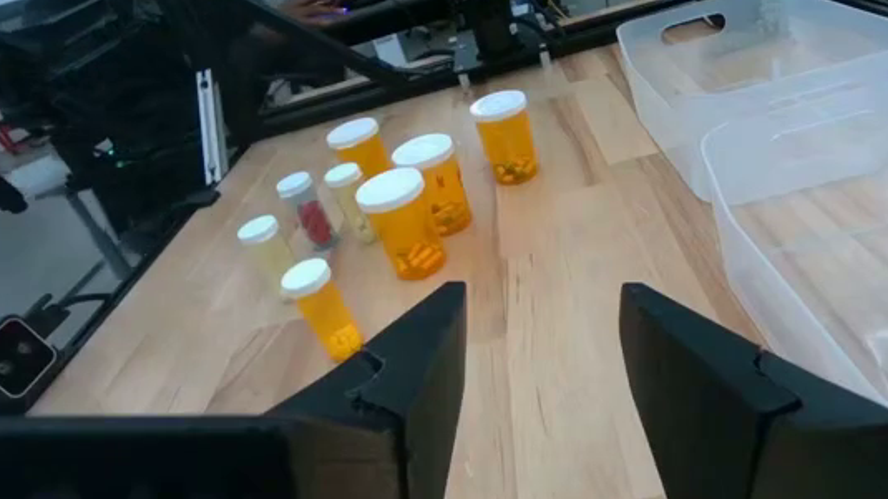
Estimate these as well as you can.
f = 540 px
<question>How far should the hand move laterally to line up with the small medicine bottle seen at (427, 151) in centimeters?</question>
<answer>6 left</answer>
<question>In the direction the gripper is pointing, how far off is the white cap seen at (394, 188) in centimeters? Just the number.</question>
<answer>24</answer>
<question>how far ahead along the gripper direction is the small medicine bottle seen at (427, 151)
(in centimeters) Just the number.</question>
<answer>28</answer>
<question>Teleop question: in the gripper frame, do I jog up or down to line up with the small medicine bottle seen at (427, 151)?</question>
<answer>down</answer>
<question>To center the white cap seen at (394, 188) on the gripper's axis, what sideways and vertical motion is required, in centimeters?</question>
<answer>8 left; 5 down</answer>
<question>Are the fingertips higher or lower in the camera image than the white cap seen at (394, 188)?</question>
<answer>lower</answer>
